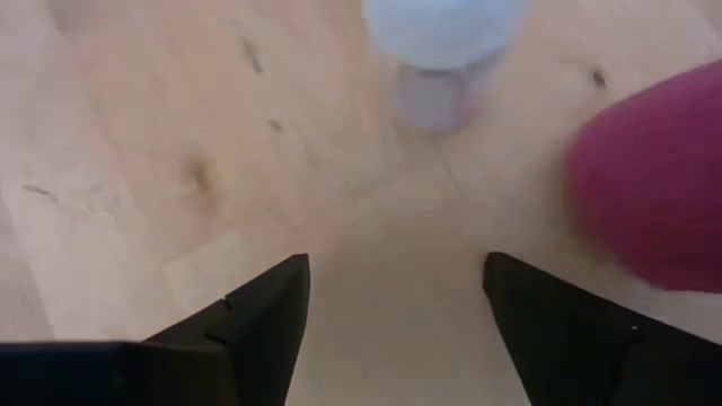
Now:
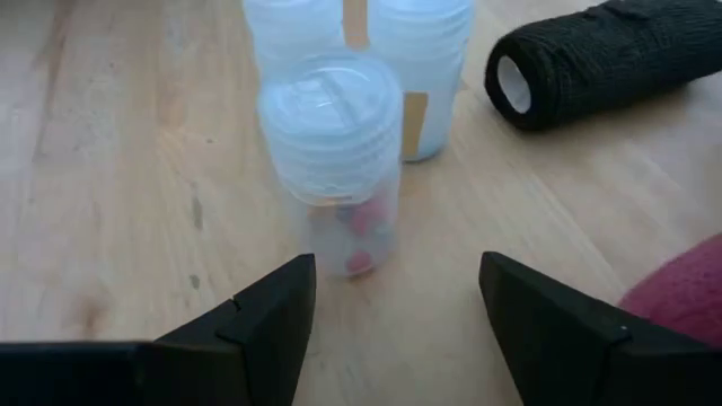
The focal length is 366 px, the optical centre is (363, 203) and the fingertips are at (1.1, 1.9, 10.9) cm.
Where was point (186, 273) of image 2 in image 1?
[265, 119]
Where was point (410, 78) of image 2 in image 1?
out of view
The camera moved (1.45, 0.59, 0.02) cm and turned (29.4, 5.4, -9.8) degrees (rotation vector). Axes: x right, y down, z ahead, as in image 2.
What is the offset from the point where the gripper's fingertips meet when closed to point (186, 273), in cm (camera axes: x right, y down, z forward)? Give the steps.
Same point in image 1: (265, 119)
Lens distortion: small
With the camera's turn undone = (265, 119) rotated by (-29.4, -5.4, 9.8) degrees = (226, 291)
Parallax in x = 226 - 186 = 40 px
Pixels from centre = 226 - 363 = -137 px
Depth = (focal length × move right - pixels from centre × move ahead) / parallax = (366 × 1.45 - (-137) × 0.02) / 40 = (530.7 - (-2.74)) / 40 = 533.44 / 40 = 13.3 cm
Right of the camera = (x - centre x) × depth / focal length = (186 - 363) × 13.3 / 366 = -6.4 cm
Down from the camera = (y - centre y) × depth / focal length = (273 - 203) × 13.3 / 366 = 2.5 cm
From the fingertips = (right, down, depth) - fingertips = (-6.4, 2.5, 13.3) - (1.1, 1.9, 10.9) = (-7.5, 0.6, 2.4) cm
Between the fingers? no
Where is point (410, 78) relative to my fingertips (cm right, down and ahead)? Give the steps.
Same point in image 1: out of view, so can't triangulate
Estimated depth ≈ 11.9 cm
Right of the camera = (x - centre x) × depth / focal length = (410 - 363) × 11.9 / 366 = 1.5 cm
Down from the camera = (y - centre y) × depth / focal length = (78 - 203) × 11.9 / 366 = -4.1 cm
From the fingertips = (right, down, depth) - fingertips = (1.5, -4.1, 11.9) - (1.1, 1.9, 10.9) = (0.4, -6.0, 1.0) cm
Between the fingers? no
